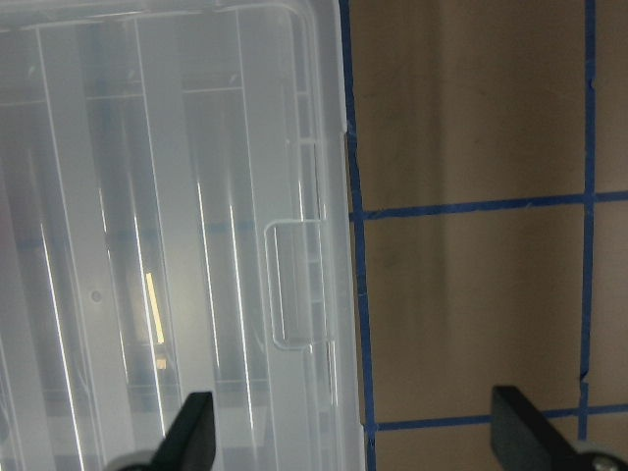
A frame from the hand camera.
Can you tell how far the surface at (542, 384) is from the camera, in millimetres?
503

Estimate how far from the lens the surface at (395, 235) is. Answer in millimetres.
474

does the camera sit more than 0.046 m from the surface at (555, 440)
Yes

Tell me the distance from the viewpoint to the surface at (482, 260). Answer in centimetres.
47.9

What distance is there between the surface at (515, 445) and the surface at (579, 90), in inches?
16.9

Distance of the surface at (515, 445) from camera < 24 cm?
Yes

